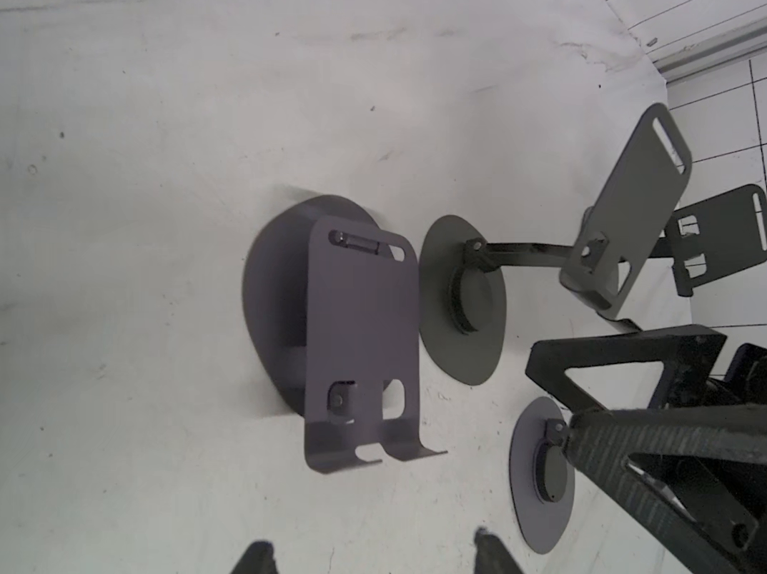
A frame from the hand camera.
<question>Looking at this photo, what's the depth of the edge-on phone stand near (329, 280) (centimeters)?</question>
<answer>Maybe 17 cm.</answer>
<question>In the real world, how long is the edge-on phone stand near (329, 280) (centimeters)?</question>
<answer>10 cm, roughly.</answer>
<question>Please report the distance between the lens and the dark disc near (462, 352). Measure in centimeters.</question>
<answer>Roughly 26 cm from the viewpoint.</answer>
